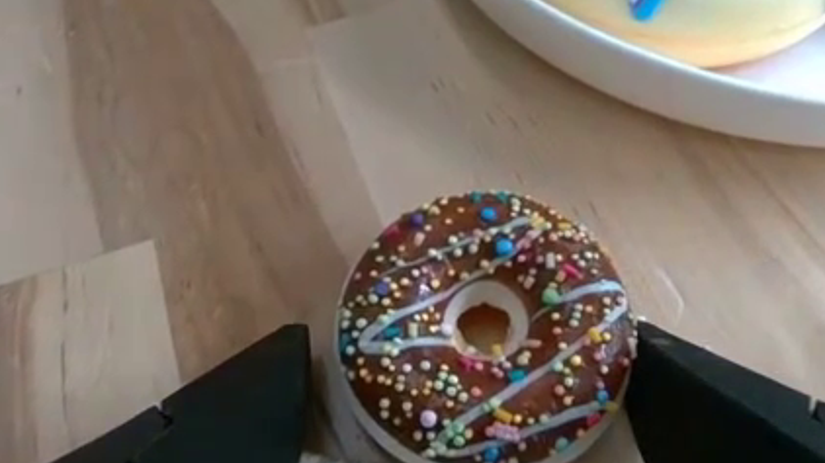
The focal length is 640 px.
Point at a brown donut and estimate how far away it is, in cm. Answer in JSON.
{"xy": [487, 415], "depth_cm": 9.2}
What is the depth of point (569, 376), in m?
0.095
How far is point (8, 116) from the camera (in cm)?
14.5
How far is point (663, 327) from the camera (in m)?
0.114
